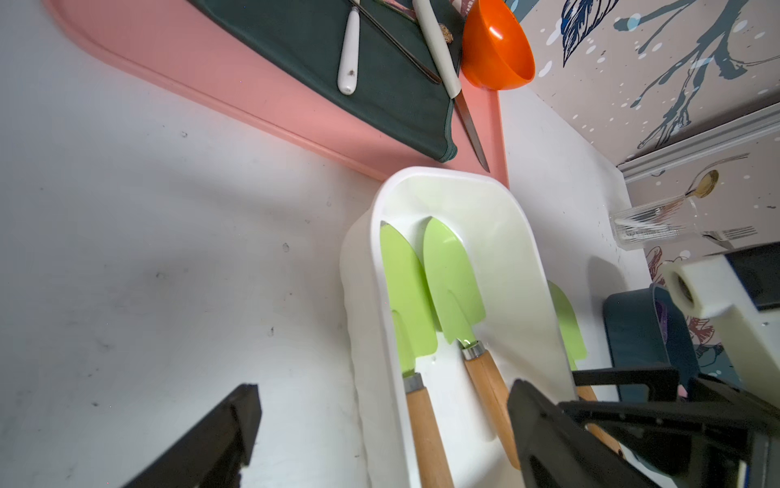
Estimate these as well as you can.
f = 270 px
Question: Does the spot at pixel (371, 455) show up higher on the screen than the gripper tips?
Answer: no

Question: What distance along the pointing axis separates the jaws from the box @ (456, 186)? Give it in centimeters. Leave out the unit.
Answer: 12.7

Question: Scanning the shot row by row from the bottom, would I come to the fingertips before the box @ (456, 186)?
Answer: yes

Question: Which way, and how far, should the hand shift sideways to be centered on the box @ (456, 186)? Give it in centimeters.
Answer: right: 5.1

